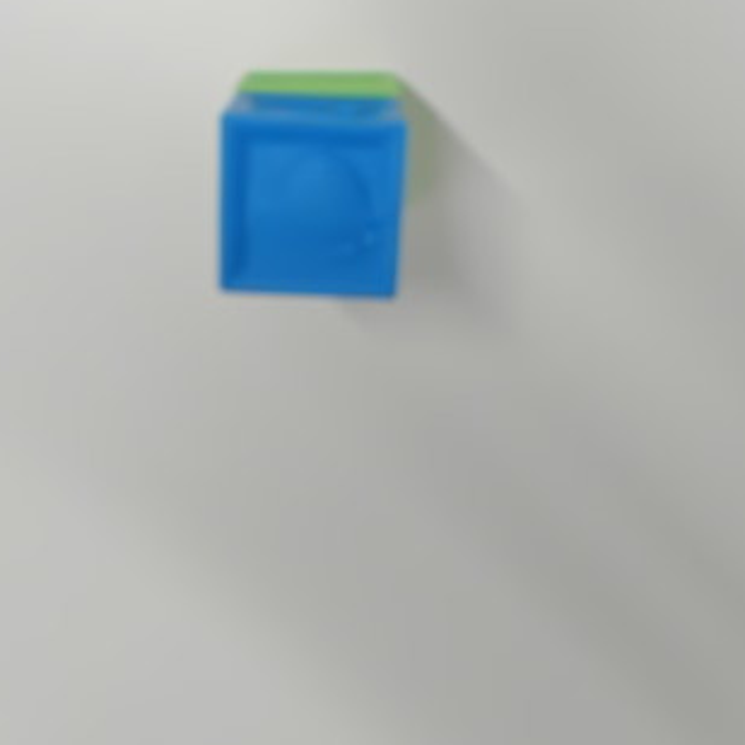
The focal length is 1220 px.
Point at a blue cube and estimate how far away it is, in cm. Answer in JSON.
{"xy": [309, 162], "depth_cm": 35.8}
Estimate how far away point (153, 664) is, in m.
0.517
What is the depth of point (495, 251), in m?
0.468
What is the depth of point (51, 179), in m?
0.459
